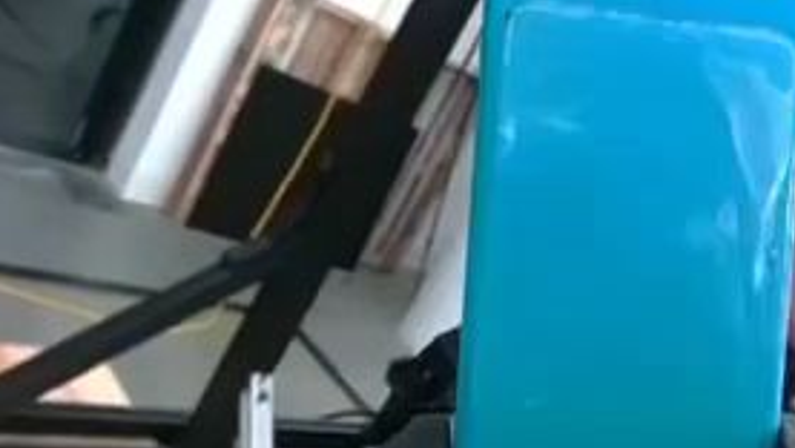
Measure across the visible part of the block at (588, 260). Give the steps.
Real size ~ 3.4 cm
Edge pixels: (467, 251), (791, 275)
Size in pixels = sqrt((791 - 467)**2 + (275 - 251)**2) = 325 px
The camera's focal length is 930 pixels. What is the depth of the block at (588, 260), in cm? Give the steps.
Distance from the camera = focal length * real size / size in pixels = 930 * 3.4 / 325 = 9.7 cm
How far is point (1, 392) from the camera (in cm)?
62.0
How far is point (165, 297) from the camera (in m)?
0.665
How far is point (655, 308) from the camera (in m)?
0.097
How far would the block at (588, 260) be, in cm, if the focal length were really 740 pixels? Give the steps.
Distance from the camera = focal length * real size / size in pixels = 740 * 3.4 / 325 = 7.7 cm
